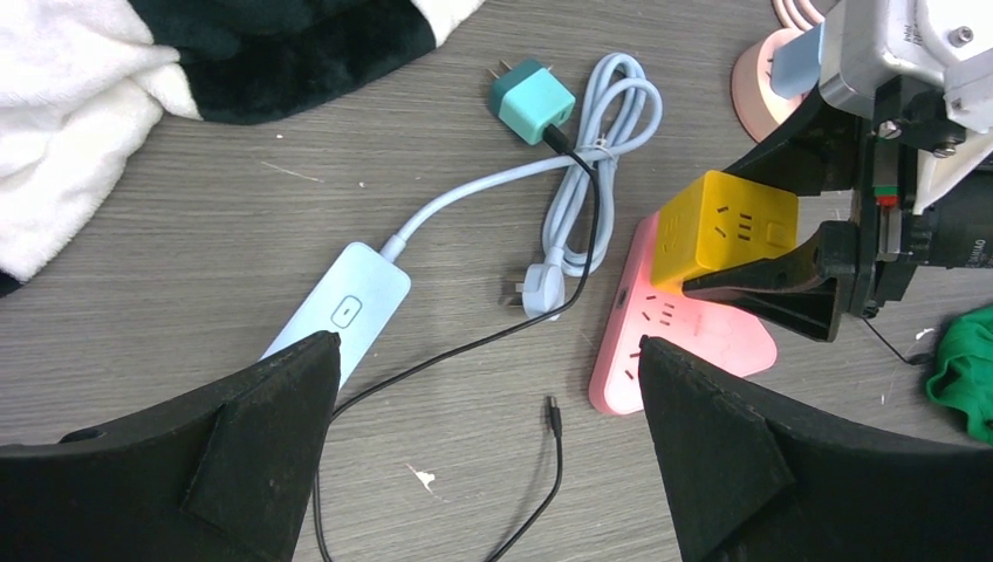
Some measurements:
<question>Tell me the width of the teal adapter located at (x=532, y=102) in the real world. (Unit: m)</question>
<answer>about 0.047m</answer>
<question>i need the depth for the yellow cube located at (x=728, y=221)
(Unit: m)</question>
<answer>about 0.278m</answer>
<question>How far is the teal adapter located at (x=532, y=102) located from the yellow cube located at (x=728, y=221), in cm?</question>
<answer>about 14.5cm</answer>
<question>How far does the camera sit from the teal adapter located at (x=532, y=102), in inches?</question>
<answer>about 13.0in</answer>
